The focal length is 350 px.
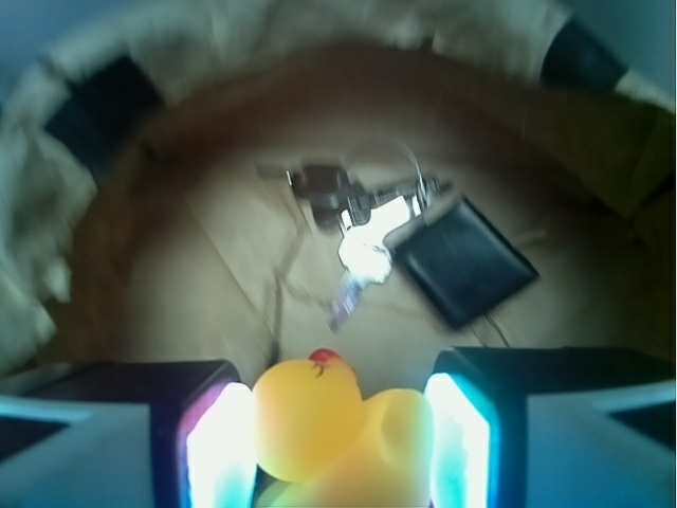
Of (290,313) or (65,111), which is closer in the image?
(65,111)

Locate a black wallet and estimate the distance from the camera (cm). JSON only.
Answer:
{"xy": [461, 260], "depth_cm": 15.4}

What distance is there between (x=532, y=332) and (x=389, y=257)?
78 mm

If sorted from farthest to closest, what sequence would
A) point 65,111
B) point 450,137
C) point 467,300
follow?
1. point 450,137
2. point 467,300
3. point 65,111

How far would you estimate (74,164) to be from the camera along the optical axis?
0.113 m

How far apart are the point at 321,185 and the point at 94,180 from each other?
109 millimetres

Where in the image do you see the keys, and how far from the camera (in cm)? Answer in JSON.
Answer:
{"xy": [364, 238], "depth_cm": 18.6}

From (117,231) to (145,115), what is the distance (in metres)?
0.096

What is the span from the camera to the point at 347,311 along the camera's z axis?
18.3cm

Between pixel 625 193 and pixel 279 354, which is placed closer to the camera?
pixel 625 193

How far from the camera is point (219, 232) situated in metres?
0.199

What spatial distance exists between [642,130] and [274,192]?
160 mm

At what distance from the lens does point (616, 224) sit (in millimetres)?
164

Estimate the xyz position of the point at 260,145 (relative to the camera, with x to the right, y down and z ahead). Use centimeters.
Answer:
(-3.5, -6.5, 19.8)

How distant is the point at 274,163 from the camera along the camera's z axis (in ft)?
0.648

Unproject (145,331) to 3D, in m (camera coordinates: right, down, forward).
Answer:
(-0.101, 0.042, 0.197)

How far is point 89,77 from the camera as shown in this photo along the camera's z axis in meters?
0.104

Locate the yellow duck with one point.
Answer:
(316,422)

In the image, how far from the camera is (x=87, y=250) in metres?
0.182

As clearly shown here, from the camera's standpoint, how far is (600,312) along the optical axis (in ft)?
0.527
